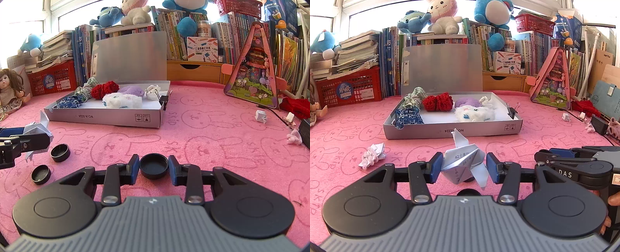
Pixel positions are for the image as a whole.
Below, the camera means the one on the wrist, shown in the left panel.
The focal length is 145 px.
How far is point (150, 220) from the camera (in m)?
0.04
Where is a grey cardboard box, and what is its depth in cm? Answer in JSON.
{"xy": [108, 117], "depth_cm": 25.5}
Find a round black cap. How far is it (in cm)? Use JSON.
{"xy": [154, 167], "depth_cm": 14.6}
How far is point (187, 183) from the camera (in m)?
0.07
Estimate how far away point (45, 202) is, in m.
0.04
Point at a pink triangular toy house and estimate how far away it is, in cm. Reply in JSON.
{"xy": [254, 73], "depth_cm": 32.5}
